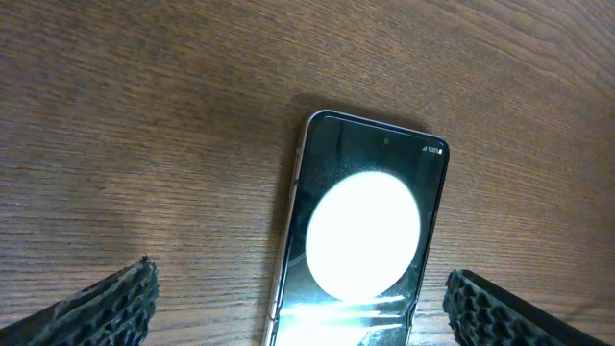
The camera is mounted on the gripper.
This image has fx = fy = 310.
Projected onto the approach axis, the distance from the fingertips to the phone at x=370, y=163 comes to 0.04 metres.
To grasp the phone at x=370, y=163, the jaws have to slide right.
